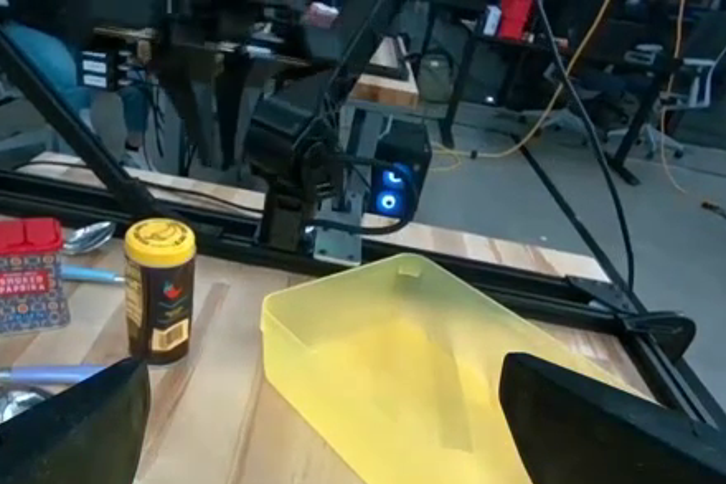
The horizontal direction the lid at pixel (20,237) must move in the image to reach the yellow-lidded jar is right.
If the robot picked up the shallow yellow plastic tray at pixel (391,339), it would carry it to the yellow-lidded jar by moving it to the left in the frame.
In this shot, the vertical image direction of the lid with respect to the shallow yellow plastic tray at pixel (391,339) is up.
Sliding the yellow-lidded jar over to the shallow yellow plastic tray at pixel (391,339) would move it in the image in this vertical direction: down.
